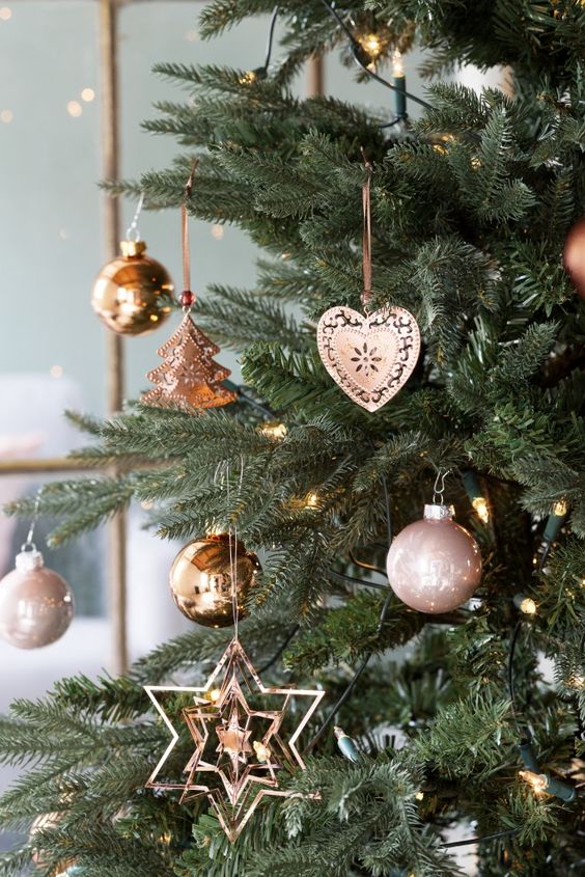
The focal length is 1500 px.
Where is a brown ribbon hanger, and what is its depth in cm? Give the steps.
Pixel: (367, 234)
Edge pixels: (363, 148), (367, 310)
Size in the image = sqrt((367 - 363)^2 + (310 - 148)^2) = 162 px
Physical size: about 9.9 cm
Distance from the camera = focal length * physical size / size in the image = 1500 * 9.9 / 162 = 91.7 cm
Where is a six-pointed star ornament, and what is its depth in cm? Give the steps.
Pixel: (232, 738)
Edge pixels: (230, 840), (239, 640)
Size in the image = sqrt((239 - 230)^2 + (840 - 640)^2) = 200 px
Physical size: about 13.0 cm
Distance from the camera = focal length * physical size / size in the image = 1500 * 13.0 / 200 = 97.5 cm
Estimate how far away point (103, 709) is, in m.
1.07
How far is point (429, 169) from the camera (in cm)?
93.0
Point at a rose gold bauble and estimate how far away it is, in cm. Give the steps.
Pixel: (434, 563)
Edge pixels: (427, 611), (442, 505)
Size in the image = sqrt((442 - 427)^2 + (611 - 505)^2) = 107 px
Physical size: about 6.6 cm
Distance from the camera = focal length * physical size / size in the image = 1500 * 6.6 / 107 = 92.5 cm
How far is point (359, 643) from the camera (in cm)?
101.3
